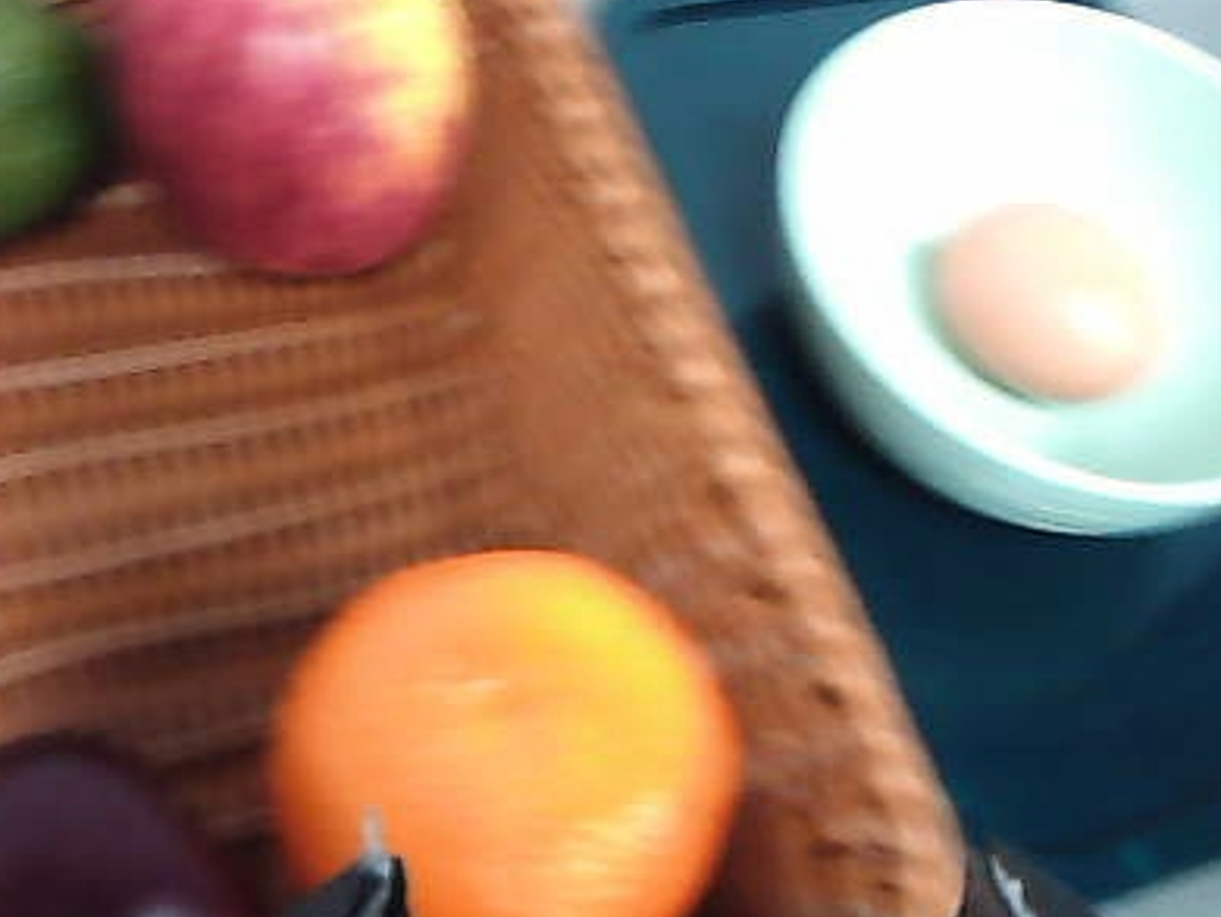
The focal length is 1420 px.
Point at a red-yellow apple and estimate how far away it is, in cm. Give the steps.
Location: (292, 35)
Endpoints: (117, 81), (471, 81)
Apparent size = 471 - 117 = 354 px
Real size ~ 6.9 cm
Distance from the camera = focal length * real size / apparent size = 1420 * 6.9 / 354 = 27.7 cm
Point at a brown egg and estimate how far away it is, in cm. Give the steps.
Location: (1044, 302)
Endpoints: (937, 302), (1153, 302)
Apparent size = 1153 - 937 = 216 px
Real size ~ 5.4 cm
Distance from the camera = focal length * real size / apparent size = 1420 * 5.4 / 216 = 35.5 cm
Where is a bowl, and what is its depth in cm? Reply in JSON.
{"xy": [953, 114], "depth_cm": 36.0}
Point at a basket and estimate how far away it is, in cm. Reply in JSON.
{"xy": [64, 477], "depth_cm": 29.3}
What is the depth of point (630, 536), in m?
0.288
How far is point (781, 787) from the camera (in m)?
0.255
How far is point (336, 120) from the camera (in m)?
0.277
